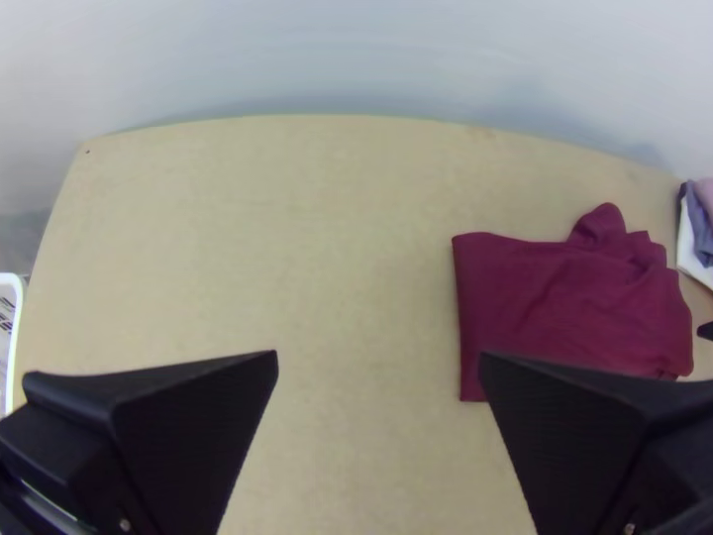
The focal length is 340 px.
<question>farther from camera: the spot at (257, 16) than the spot at (213, 382)? Answer yes or no.</question>
<answer>yes</answer>
<question>farther from camera: the spot at (240, 310) than the spot at (335, 435)? Answer yes or no.</question>
<answer>yes</answer>
<question>farther from camera: the spot at (365, 150) than the spot at (231, 316)? Answer yes or no.</question>
<answer>yes</answer>
<question>What distance is the spot at (111, 203) from the camera at?</question>
<answer>roughly 33 cm</answer>
<question>What distance is there between the spot at (335, 435) and the spot at (111, 203)?</question>
<answer>roughly 36 cm</answer>
